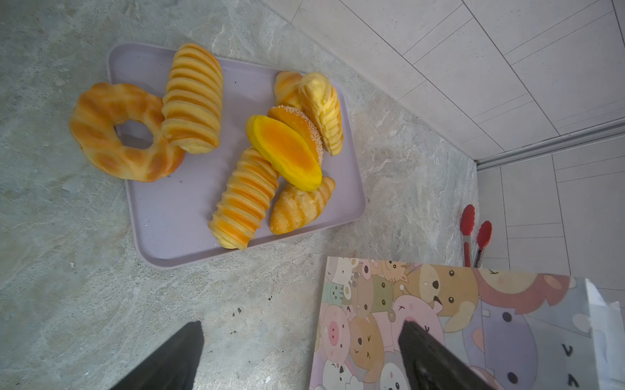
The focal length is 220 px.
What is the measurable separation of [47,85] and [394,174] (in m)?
0.583

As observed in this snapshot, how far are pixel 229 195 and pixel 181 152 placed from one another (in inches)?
2.93

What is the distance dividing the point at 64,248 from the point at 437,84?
756mm

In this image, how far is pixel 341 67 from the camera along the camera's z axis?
0.491 meters

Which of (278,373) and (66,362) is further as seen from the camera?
(278,373)

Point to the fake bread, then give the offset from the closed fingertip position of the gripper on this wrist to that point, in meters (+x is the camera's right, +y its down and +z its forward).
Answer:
[284, 152], offset (-0.024, -0.117, 0.193)

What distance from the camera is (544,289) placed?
15.3 cm

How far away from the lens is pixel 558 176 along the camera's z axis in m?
0.684

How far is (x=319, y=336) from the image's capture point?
0.319 meters

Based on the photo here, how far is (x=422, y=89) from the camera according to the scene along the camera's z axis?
0.579m

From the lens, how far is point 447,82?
0.548 meters

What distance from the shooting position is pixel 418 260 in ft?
1.754

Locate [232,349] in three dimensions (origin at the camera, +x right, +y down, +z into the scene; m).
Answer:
(-0.093, 0.179, 0.292)

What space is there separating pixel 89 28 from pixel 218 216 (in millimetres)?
261

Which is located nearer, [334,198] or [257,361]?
[257,361]

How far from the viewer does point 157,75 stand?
0.293m

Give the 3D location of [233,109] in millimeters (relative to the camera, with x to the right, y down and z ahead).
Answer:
(-108, -143, 343)

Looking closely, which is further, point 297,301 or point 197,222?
point 297,301

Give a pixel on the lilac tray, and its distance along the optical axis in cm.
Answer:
(170, 216), 27.6 cm
